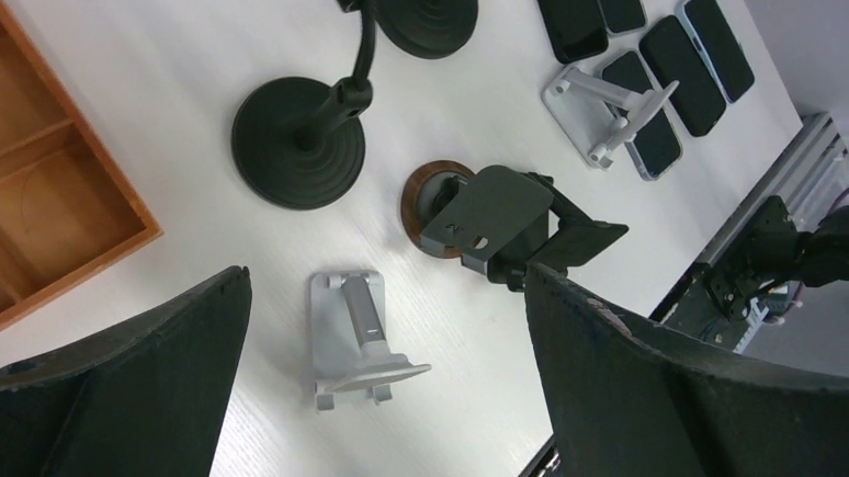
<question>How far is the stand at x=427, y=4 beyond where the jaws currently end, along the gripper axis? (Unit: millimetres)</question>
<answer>350 mm.</answer>
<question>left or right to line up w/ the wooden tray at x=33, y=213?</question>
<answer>Left.</answer>
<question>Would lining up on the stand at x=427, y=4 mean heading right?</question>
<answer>Yes.</answer>
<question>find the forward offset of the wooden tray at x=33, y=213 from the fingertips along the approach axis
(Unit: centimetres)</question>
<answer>12.7 cm.</answer>
